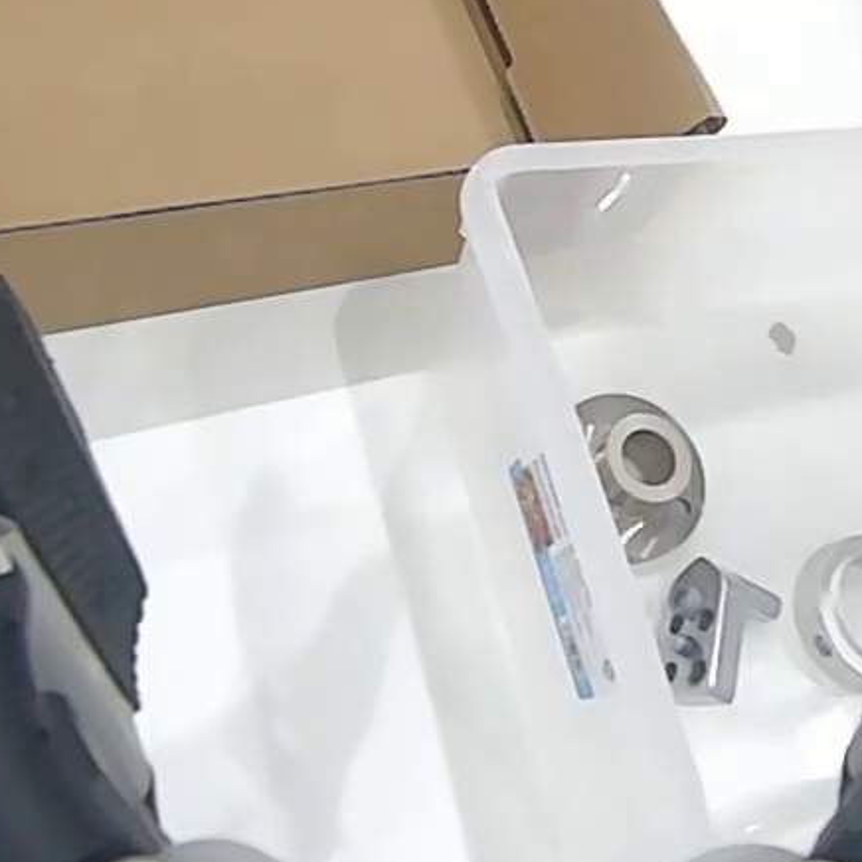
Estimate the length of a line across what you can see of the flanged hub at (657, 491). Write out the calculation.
Real size ≈ 5.2 cm
Endpoints: (623, 395), (677, 547)
Size in pixels = sqrt((677 - 623)^2 + (547 - 395)^2) = 161 px
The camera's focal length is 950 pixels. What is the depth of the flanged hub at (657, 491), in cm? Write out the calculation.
Distance from the camera = focal length * real size / size in pixels = 950 * 5.2 / 161 = 30.7 cm
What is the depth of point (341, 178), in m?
0.344
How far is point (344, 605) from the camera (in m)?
0.275
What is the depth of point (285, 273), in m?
0.302
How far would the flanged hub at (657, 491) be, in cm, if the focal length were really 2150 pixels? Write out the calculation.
Distance from the camera = focal length * real size / size in pixels = 2150 * 5.2 / 161 = 69.4 cm
